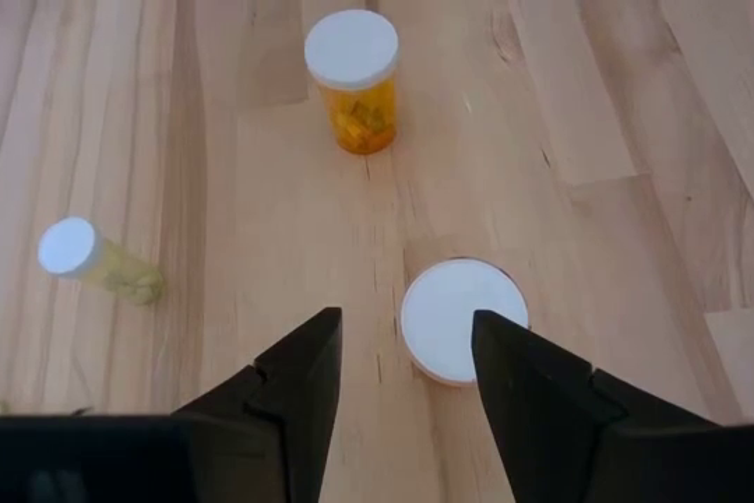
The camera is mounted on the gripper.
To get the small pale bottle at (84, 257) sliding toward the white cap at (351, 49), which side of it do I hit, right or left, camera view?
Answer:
Left.
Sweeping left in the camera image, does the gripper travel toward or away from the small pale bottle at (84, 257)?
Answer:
Toward.
